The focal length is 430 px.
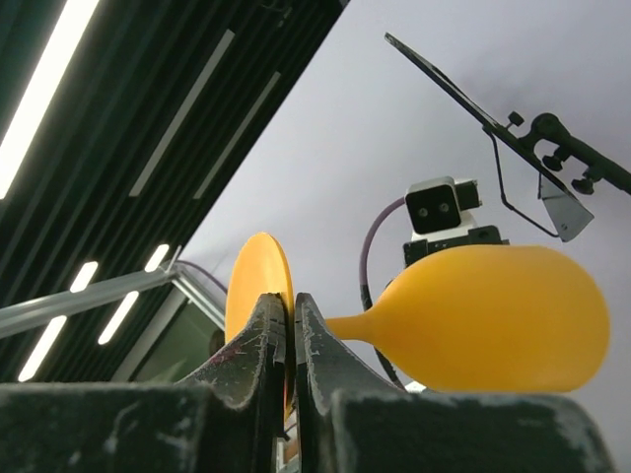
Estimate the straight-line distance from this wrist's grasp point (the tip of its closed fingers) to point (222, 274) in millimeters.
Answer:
835

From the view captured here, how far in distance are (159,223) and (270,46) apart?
140.6cm

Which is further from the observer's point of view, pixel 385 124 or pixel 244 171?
pixel 244 171

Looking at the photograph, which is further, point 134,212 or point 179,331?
point 179,331

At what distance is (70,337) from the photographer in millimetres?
3153

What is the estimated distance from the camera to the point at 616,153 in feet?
2.295

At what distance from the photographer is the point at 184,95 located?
7.634 ft

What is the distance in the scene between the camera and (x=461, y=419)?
0.032m

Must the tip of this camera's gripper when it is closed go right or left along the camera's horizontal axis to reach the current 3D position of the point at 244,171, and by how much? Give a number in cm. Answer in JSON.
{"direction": "left", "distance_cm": 14.7}

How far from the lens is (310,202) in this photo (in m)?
0.869

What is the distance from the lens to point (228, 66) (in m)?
2.453

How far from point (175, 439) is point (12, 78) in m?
1.926

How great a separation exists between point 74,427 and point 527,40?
2.814 ft

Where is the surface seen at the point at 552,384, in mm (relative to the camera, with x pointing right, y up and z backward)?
(83, -52, -151)

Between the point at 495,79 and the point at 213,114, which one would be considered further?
the point at 213,114

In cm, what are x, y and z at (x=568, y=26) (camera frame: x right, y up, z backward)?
(41.2, 34.3, -70.2)

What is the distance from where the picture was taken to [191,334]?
399.5 cm

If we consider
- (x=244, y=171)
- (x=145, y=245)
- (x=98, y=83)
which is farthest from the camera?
(x=145, y=245)

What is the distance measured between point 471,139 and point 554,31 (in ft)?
0.692

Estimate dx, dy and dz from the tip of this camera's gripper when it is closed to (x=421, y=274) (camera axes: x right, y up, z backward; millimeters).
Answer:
(49, 7, -16)

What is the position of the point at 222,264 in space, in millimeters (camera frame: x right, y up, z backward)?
(-210, -63, -954)

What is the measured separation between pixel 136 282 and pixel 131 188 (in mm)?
1830

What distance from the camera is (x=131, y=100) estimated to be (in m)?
2.038

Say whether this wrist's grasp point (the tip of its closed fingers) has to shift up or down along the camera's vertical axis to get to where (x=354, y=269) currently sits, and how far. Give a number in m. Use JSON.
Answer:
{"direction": "down", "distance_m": 0.044}

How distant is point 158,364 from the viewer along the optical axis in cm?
415.0

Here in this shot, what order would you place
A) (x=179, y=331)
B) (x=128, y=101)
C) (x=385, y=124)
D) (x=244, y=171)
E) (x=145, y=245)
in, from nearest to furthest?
(x=385, y=124) < (x=244, y=171) < (x=128, y=101) < (x=145, y=245) < (x=179, y=331)

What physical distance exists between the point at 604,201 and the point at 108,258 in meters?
2.798
